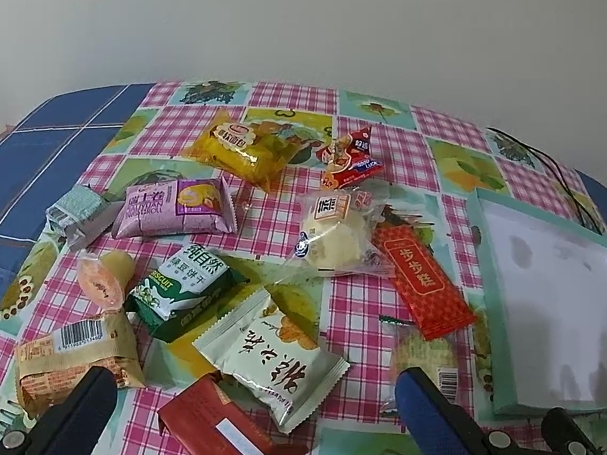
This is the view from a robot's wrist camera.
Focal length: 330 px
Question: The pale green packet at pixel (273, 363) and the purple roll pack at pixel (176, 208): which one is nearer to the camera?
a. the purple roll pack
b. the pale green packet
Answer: b

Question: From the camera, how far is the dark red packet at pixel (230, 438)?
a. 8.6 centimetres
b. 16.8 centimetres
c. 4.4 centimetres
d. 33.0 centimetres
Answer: b

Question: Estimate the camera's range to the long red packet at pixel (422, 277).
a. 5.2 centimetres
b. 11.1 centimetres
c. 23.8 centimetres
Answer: c

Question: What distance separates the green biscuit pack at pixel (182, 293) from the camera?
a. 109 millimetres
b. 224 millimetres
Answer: b

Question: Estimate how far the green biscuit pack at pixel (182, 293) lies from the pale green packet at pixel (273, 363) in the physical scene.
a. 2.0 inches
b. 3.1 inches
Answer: b

